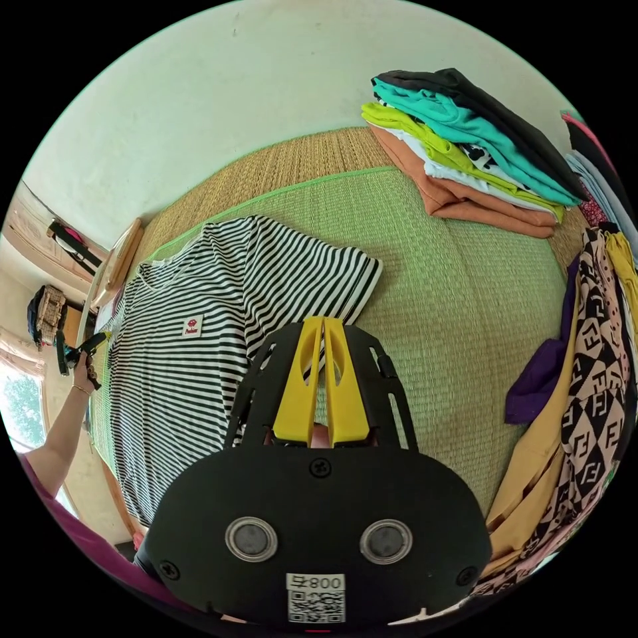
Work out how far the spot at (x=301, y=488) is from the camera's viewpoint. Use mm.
39 mm.
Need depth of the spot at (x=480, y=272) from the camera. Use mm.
159 mm.
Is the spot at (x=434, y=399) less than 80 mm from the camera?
No.
